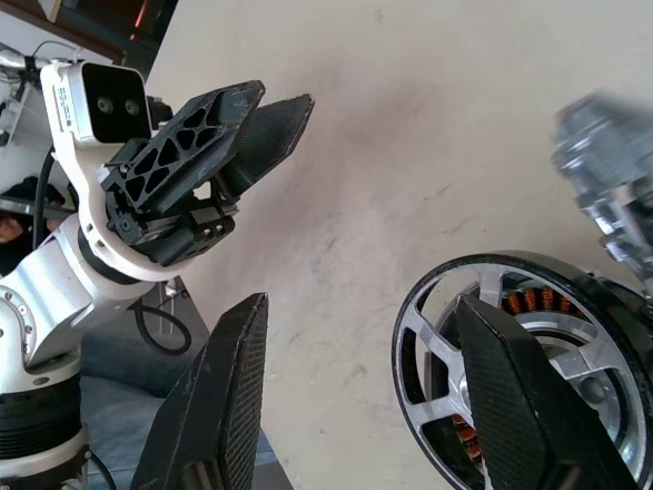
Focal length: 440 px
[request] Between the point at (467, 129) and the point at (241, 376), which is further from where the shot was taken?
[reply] the point at (467, 129)
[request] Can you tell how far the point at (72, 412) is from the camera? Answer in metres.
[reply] 0.267 m
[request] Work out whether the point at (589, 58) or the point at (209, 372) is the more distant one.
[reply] the point at (589, 58)
